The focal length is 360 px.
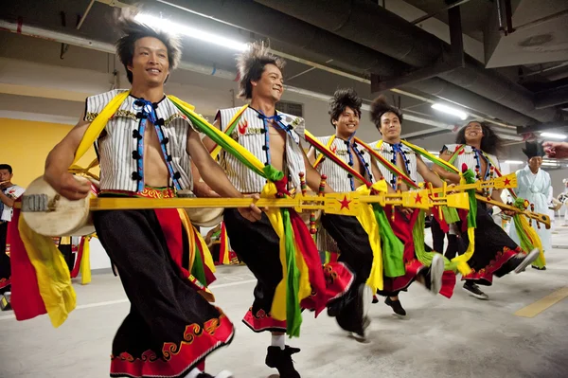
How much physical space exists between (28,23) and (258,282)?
412 cm

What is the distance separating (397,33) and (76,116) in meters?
5.09

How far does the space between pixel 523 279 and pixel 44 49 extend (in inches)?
295

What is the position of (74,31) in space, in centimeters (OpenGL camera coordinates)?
(-252, 189, -438)

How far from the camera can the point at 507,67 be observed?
8297 mm

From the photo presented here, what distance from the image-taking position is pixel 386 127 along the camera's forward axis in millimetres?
3473

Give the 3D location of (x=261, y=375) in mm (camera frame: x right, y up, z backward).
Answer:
(-125, -1044, -2037)

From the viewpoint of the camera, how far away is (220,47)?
578 cm

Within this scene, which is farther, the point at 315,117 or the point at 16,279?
the point at 315,117

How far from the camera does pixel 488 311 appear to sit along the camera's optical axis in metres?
3.21

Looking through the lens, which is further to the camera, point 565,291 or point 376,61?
point 376,61

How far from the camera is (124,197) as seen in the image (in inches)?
59.2

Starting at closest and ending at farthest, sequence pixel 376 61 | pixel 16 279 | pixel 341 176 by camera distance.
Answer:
pixel 16 279, pixel 341 176, pixel 376 61

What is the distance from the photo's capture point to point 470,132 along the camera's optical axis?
3975 mm

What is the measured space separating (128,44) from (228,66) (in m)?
4.11

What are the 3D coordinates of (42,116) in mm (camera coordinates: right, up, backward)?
(-3829, 1154, -5762)

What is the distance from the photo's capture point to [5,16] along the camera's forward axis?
3.94 meters

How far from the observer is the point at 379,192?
240 centimetres

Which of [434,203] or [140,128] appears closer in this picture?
[140,128]

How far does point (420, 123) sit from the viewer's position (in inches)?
437

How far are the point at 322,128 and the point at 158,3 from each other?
5.27 meters

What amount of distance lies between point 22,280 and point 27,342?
170 centimetres

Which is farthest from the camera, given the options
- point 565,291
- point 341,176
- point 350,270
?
point 565,291
